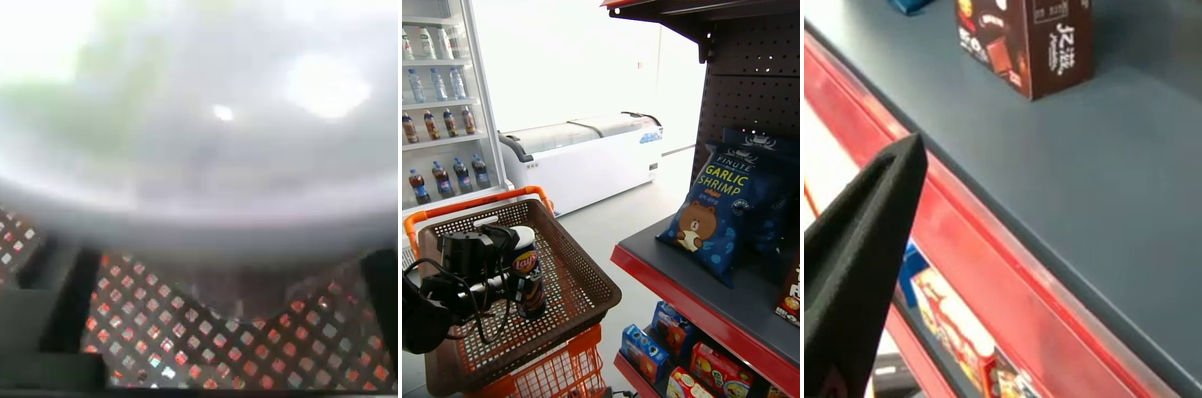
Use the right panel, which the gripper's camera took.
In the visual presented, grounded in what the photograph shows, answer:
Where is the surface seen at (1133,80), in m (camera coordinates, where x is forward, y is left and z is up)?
(0.327, -0.083, 0.076)

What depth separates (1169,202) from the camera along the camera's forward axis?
9.77 inches

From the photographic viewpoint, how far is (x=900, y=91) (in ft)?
1.14

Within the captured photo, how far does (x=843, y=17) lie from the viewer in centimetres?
43.6

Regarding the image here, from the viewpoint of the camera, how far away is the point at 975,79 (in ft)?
1.14

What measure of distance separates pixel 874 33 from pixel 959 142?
0.16 m

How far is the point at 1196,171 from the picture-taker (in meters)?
0.26

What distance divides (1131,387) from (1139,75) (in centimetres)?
20.2

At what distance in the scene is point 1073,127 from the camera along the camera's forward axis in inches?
11.78

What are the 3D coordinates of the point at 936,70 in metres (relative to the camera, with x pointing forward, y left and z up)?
(0.360, 0.042, 0.085)

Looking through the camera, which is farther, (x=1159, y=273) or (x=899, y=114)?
(x=899, y=114)

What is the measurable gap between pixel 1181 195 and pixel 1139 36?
0.544 feet

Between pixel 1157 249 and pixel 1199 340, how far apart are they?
47mm

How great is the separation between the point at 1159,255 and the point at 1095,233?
31 millimetres

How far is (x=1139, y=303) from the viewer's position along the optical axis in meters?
0.21

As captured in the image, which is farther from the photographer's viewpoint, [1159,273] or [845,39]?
[845,39]

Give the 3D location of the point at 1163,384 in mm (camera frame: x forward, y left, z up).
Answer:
(195, -60, -69)

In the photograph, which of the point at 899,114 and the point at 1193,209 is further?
the point at 899,114

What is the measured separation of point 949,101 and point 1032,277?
0.14 m

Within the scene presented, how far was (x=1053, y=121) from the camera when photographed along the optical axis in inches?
12.01

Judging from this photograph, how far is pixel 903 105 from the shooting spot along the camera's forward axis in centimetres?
33.5
